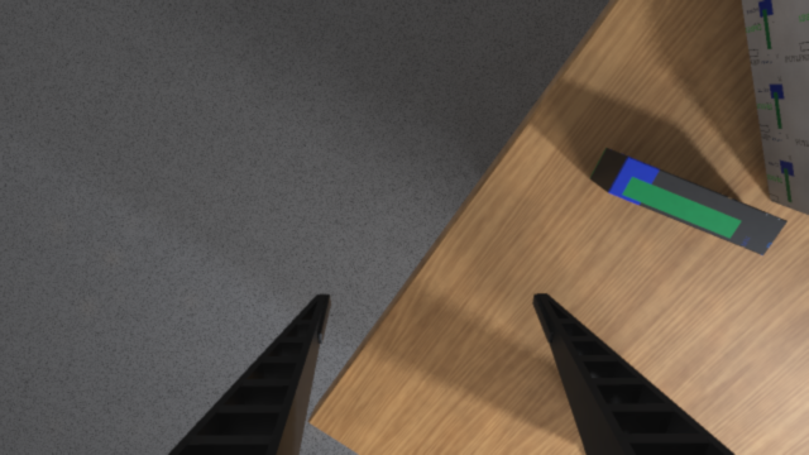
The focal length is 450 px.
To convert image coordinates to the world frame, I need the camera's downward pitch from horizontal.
71°
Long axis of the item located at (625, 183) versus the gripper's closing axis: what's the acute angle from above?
21°
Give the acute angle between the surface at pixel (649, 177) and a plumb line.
90°
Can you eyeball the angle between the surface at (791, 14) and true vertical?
0°
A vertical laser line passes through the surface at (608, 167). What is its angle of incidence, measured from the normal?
90°
